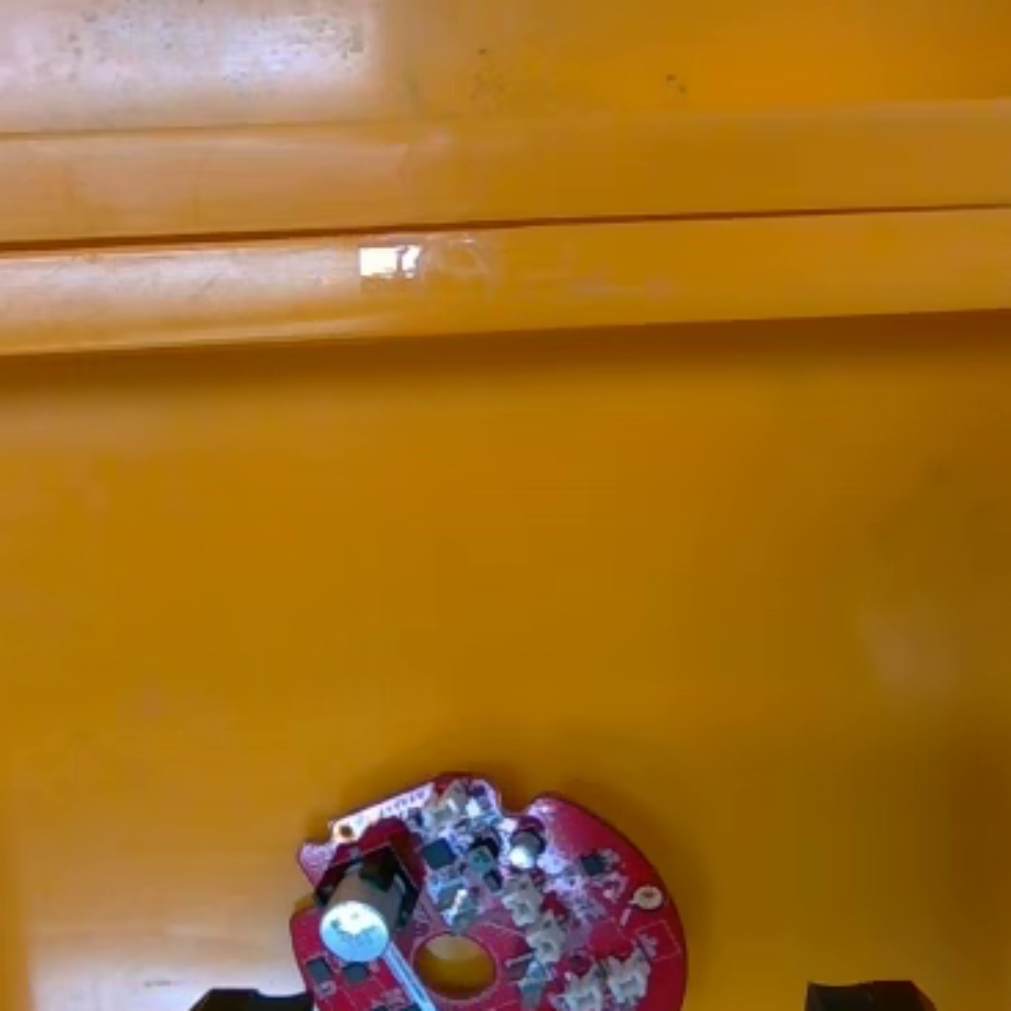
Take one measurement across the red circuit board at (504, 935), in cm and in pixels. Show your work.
Actual size ≈ 9.0 cm
Endpoints: (308, 991), (666, 890)
Apparent size = sqrt((666 - 308)^2 + (991 - 890)^2) = 372 px
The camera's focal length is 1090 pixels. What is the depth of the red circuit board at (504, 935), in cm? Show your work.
Depth = focal length * actual size / apparent size = 1090 * 9.0 / 372 = 26.4 cm
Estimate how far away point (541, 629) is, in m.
0.24
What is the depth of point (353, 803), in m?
0.25
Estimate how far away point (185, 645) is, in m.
0.24
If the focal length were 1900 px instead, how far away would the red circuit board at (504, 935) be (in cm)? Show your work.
Depth = focal length * actual size / apparent size = 1900 * 9.0 / 372 = 46.0 cm
